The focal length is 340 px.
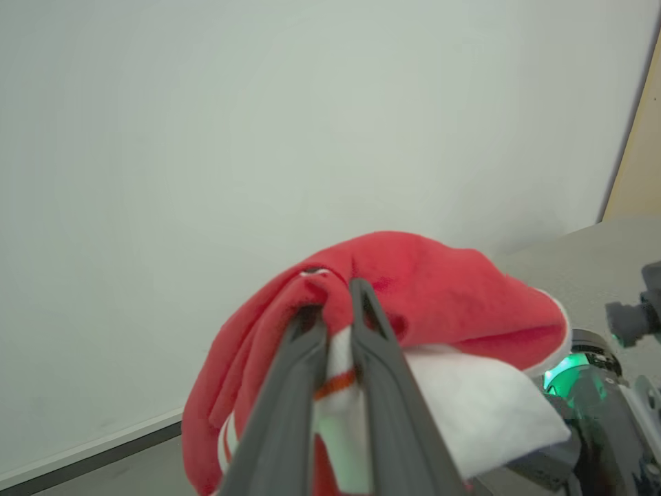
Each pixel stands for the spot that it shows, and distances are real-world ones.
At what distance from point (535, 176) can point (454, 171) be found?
0.43 meters

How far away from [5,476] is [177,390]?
316mm

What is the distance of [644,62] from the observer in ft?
3.63

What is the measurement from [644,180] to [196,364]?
1394mm

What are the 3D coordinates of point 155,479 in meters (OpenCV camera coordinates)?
(-0.355, 0.468, 0.644)

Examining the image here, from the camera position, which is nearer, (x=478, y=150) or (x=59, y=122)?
(x=59, y=122)

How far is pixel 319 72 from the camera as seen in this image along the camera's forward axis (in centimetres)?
64.7

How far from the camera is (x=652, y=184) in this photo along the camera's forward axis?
3.319ft

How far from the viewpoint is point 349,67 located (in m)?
0.67

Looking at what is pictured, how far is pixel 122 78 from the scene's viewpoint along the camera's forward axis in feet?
1.60

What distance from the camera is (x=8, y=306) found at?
48.9 centimetres

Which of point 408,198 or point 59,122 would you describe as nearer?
point 59,122

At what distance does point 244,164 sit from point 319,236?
9.05 inches

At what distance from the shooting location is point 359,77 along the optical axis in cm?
69.2

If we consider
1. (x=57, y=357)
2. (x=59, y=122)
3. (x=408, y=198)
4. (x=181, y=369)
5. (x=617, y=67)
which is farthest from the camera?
(x=617, y=67)

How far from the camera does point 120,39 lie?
18.59 inches

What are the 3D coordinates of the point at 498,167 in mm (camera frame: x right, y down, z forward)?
(517, -248, 1033)

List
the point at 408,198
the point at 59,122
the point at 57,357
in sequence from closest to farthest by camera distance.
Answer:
the point at 59,122 → the point at 57,357 → the point at 408,198

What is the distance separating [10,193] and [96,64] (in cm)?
21.7

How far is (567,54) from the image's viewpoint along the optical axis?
1.03 metres

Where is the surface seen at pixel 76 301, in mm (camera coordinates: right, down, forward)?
(-417, 87, 539)

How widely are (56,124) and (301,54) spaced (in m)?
0.41

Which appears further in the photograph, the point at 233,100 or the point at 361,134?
the point at 361,134
